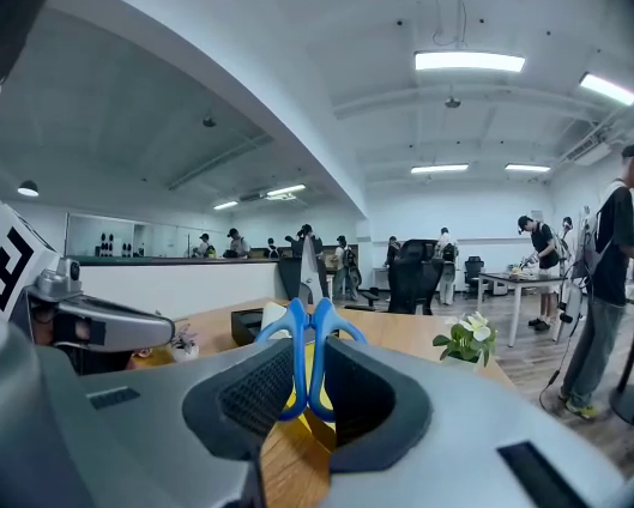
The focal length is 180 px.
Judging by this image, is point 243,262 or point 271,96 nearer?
point 243,262

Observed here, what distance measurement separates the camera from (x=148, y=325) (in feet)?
0.32

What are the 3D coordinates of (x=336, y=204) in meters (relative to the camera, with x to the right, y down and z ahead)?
(0.569, -1.459, 5.185)

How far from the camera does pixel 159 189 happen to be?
4.21 metres

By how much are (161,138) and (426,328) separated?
4871 mm

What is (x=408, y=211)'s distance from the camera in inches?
175.13

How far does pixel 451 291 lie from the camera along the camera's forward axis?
10.994 feet

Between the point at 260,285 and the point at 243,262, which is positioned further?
the point at 260,285

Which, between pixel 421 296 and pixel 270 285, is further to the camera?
pixel 421 296

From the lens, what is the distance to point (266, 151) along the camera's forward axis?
355.5 cm

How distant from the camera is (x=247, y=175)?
455.0cm

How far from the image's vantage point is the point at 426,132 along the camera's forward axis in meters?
2.86

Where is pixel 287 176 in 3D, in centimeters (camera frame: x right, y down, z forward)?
(-82.5, -215.4, 474.8)

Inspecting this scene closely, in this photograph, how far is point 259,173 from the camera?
4491 mm

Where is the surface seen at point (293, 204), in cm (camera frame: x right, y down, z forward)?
(-74.2, -155.2, 547.8)

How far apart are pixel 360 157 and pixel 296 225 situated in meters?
2.65

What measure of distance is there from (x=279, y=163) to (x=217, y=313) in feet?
13.85

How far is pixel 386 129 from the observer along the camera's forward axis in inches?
117.16

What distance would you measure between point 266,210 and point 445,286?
534.3cm

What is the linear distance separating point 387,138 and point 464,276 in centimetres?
370.9

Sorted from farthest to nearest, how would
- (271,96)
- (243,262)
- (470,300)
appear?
(470,300), (271,96), (243,262)

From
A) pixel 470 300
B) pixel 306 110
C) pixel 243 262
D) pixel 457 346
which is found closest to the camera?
pixel 457 346

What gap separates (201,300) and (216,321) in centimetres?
15.3
